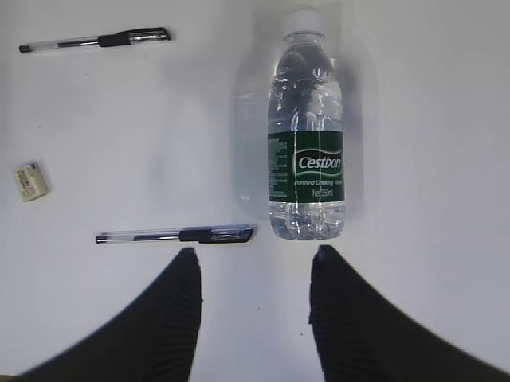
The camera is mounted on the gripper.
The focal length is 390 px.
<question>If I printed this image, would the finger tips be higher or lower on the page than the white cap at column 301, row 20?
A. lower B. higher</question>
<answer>A</answer>
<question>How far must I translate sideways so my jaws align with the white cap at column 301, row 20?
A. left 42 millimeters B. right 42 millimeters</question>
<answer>B</answer>
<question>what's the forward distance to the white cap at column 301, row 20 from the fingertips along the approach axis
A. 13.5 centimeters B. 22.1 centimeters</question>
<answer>B</answer>
